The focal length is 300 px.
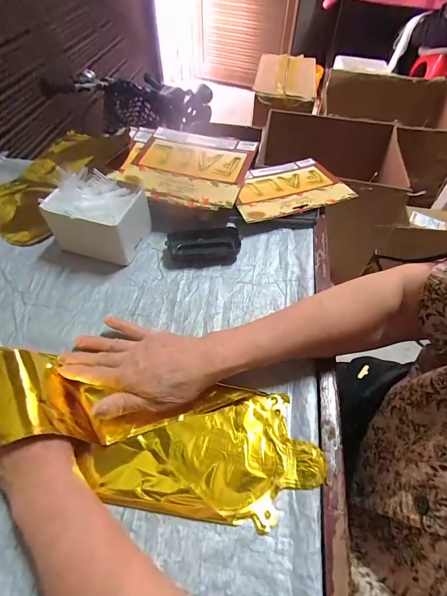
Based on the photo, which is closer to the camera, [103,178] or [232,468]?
[232,468]

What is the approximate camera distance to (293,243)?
18.80 inches

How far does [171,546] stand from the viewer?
0.267 m

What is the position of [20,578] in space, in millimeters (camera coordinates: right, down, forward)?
(-170, 236, 256)

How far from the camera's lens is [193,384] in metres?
0.310

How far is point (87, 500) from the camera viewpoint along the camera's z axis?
249 millimetres

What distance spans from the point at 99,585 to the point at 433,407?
0.918 feet

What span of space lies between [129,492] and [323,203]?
0.469 metres

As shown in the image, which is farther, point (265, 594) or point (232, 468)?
point (232, 468)

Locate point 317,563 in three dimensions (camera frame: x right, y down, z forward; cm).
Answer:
(7.8, 22.0, 25.3)

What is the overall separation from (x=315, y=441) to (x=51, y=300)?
15.01 inches

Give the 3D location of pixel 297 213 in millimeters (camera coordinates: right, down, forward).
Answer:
(119, -136, 491)

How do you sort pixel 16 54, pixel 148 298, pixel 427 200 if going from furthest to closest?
pixel 427 200 > pixel 16 54 > pixel 148 298

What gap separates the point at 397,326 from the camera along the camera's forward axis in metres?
0.324

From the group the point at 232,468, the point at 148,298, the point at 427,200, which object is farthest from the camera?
the point at 427,200

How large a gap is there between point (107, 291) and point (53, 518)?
26.7 cm

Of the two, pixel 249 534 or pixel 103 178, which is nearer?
pixel 249 534

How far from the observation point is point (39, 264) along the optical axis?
46.1 centimetres

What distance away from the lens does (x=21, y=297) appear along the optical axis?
1.400ft

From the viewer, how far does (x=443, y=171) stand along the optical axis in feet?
3.771

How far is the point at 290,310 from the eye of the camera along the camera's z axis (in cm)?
32.3

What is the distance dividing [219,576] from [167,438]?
4.72 inches

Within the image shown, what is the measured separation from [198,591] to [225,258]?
0.371 m
